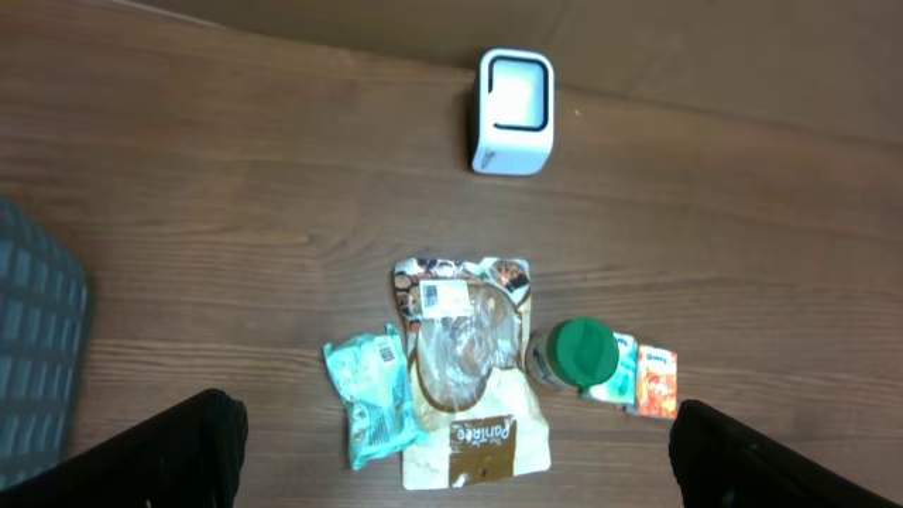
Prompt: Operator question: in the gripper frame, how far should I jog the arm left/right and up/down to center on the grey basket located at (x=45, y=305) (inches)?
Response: 12.0 inches to the left and 4.3 inches down.

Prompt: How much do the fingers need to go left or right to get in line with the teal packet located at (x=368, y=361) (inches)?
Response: 3.2 inches to the left.

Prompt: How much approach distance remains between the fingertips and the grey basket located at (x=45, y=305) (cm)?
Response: 21.6 centimeters.

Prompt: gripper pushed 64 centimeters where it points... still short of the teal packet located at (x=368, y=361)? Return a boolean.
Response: False

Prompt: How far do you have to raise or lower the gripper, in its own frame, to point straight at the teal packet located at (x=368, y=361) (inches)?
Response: 8.6 inches down.

